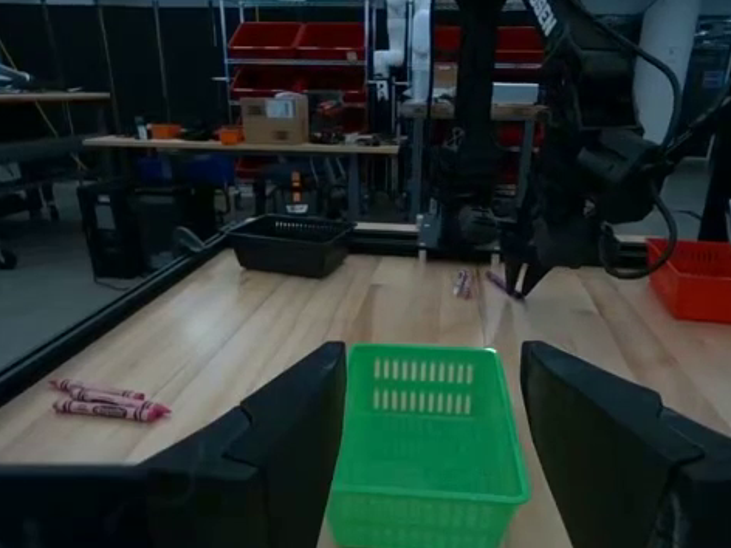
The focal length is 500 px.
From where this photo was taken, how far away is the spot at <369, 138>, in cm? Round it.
Estimated at 287 cm.
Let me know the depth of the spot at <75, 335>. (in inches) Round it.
20 in.
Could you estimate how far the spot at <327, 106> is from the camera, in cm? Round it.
Depth: 277 cm.
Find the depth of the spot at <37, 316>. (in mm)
The spot at <37, 316> sits about 2393 mm away.
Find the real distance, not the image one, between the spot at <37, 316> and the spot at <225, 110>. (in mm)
Just about 2033 mm.
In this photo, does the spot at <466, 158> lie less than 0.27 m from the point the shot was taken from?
No
